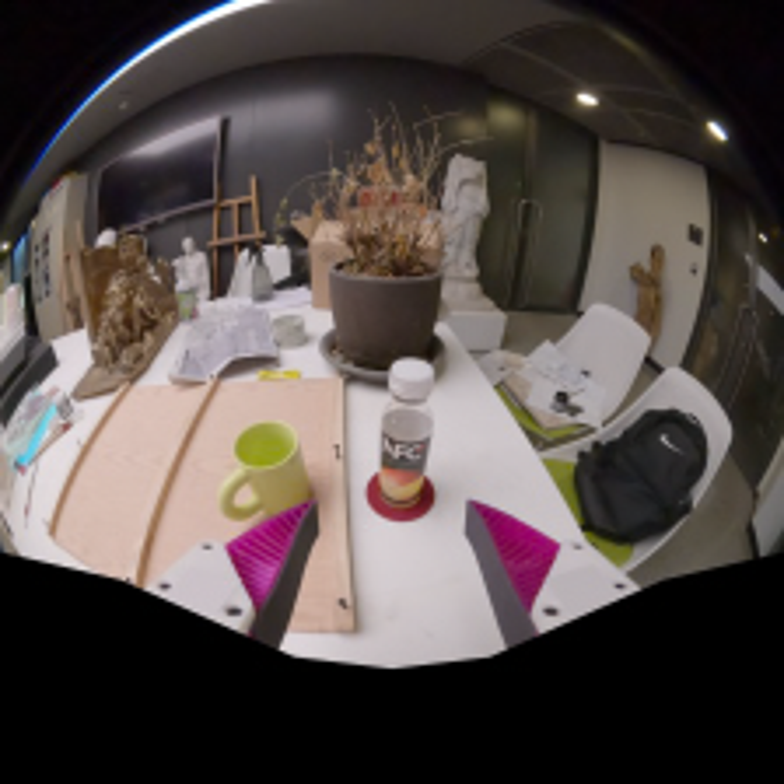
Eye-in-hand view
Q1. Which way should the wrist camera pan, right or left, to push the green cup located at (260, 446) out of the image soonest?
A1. right

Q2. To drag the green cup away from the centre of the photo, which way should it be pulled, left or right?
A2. left

